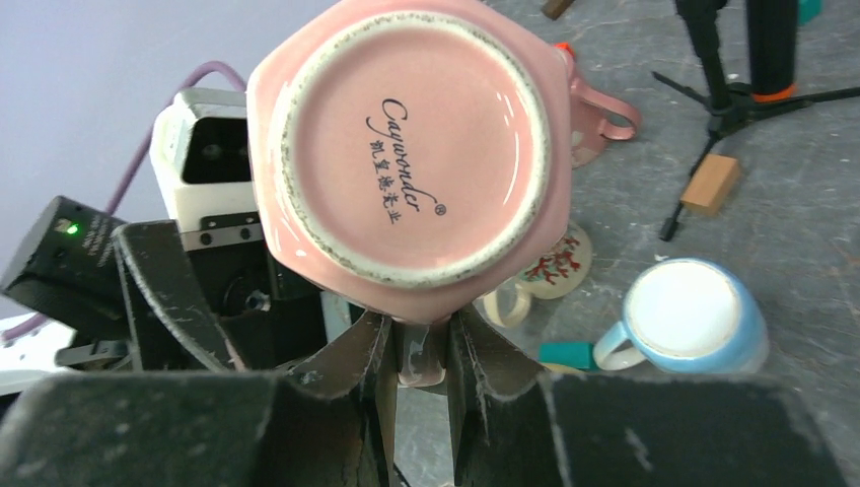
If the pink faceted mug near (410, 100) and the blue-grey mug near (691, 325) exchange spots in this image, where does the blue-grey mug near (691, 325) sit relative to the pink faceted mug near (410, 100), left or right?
Left
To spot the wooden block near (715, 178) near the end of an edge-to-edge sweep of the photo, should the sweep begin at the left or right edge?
Left
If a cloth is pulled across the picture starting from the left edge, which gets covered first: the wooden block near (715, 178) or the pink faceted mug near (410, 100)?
The pink faceted mug
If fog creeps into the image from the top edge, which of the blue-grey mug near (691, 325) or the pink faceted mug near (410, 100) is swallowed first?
The pink faceted mug
